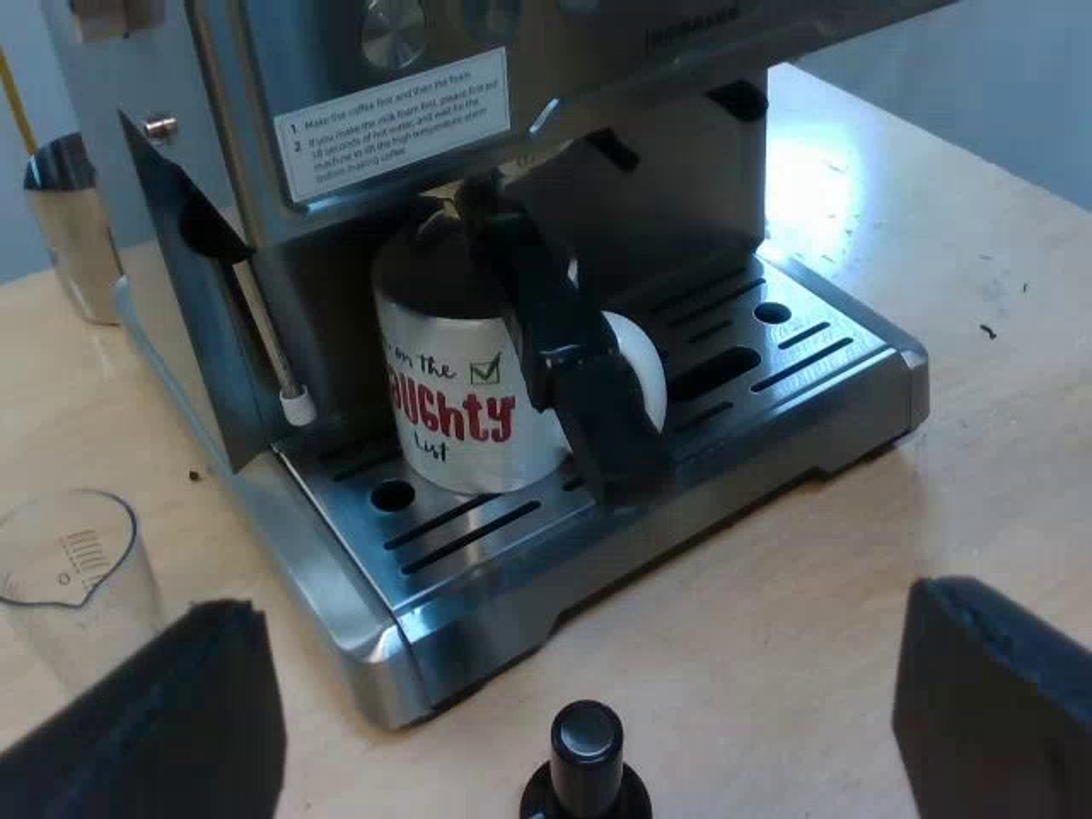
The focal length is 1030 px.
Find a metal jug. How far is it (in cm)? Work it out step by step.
Location: (69, 215)
Opposite edges: (49, 144), (99, 325)
Size in pixels = sqrt((99 - 49)**2 + (325 - 144)**2) = 188 px
Physical size ~ 10.6 cm
Depth = focal length * physical size / size in pixels = 1030 * 10.6 / 188 = 58.1 cm
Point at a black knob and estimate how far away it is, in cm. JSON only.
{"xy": [584, 758], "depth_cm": 34.3}
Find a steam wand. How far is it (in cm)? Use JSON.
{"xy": [273, 350], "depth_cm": 41.5}
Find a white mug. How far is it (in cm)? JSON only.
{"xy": [451, 403], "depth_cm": 40.2}
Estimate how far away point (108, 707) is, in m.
0.090
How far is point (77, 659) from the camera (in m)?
0.359
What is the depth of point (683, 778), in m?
0.408
